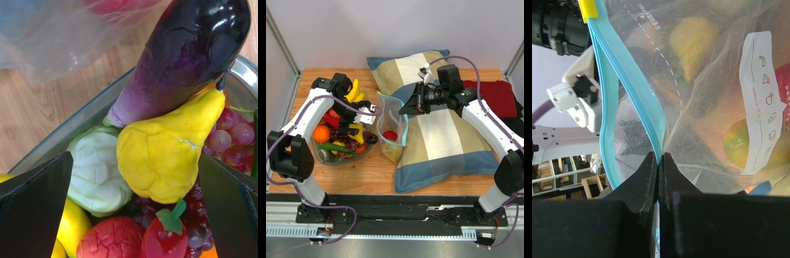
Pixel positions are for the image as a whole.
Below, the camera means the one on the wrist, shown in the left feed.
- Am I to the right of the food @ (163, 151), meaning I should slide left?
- No.
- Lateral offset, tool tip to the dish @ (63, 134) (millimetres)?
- 73 mm left, more or less.
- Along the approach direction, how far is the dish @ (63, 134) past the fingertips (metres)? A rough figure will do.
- 0.06 m in the pointing direction.
